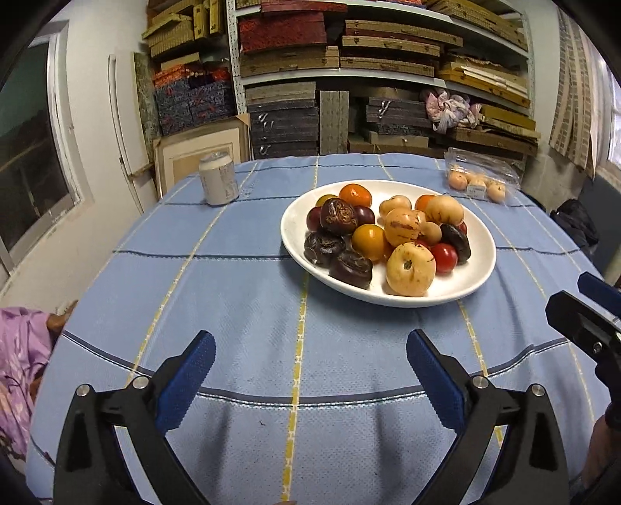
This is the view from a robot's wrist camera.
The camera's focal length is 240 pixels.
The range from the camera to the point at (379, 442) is 123 mm.
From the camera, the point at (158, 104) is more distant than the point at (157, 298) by 822 mm.
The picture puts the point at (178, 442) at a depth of 120 mm.
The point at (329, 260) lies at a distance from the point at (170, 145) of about 1432 mm.
